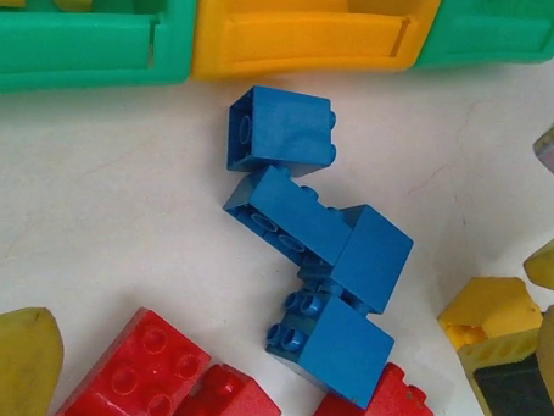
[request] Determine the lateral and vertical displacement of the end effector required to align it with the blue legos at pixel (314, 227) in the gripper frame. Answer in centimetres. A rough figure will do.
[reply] 1 cm to the right / 4 cm down.
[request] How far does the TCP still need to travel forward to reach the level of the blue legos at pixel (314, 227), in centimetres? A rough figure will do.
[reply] 10 cm.
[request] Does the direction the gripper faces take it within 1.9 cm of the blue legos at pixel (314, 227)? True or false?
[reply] False.
